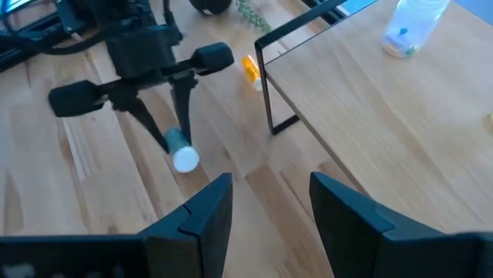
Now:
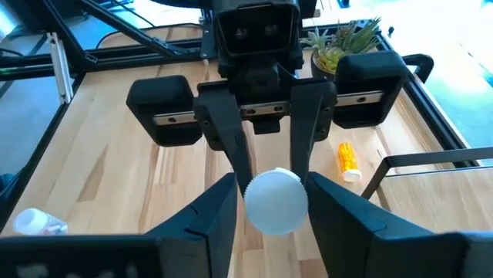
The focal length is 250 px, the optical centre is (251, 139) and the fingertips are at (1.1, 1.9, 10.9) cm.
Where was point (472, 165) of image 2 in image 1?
[339, 16]
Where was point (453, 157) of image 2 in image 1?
[315, 13]
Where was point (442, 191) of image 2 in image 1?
[319, 54]
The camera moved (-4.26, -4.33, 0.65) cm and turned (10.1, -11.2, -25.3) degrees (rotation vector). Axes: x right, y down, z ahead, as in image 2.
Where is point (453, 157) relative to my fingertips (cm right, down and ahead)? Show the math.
In image 1: (315, 13)
Lens distortion: small
With the camera's turn undone = (315, 13) rotated by (-10.1, 11.2, 25.3) degrees = (405, 105)
Disparity in y = 105 − 157 = -52 px
Pixels from centre = 105 − 139 = -34 px
Depth = (focal length × move down − pixels from centre × move ahead) ÷ disparity = (250 × (-4.33) − (-34) × 0.65) ÷ (-52) = (-1082.5 − (-22.1)) ÷ (-52) = -1060.4 ÷ (-52) = 20.4 cm
Right of the camera ≈ 16.7 cm
Down from the camera ≈ 1.5 cm
From the fingertips = (right, down, depth) − fingertips = (16.7, 1.5, 20.4) − (1.1, 1.9, 10.9) = (15.6, -0.4, 9.5) cm
Is that point where the fingertips would close? no
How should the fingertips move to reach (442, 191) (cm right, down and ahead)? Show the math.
In image 1: (319, 54)
Lens distortion: small
With the camera's turn undone = (319, 54) rotated by (-10.1, 11.2, 25.3) degrees = (393, 144)
Disparity in x = 393 − 442 = -49 px
Pixels from centre = 393 − 251 = 142 px
Depth = (focal length × move right − pixels from centre × move ahead) ÷ disparity = (250 × (-4.26) − 142 × 0.65) ÷ (-49) = (-1065 − 92.3) ÷ (-49) = -1157.3 ÷ (-49) = 23.6 cm
Right of the camera ≈ 18.4 cm
Down from the camera ≈ 5.0 cm
From the fingertips = (right, down, depth) − fingertips = (18.4, 5.0, 23.6) − (1.1, 1.9, 10.9) = (17.3, 3.1, 12.7) cm
Is that point where the fingertips would close? no
